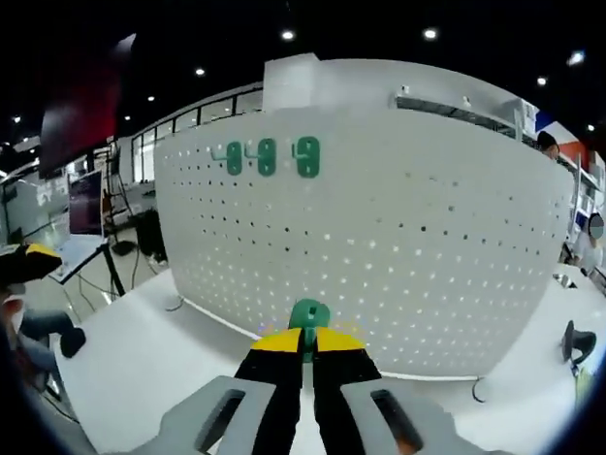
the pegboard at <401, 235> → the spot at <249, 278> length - 22.3 cm
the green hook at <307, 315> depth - 12.1 cm
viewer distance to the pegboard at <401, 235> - 19.5 cm
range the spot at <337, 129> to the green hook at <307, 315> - 17.1 cm
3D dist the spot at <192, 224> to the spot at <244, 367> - 31.2 cm
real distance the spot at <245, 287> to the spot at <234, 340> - 12.8 cm
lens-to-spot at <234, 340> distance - 33.5 cm
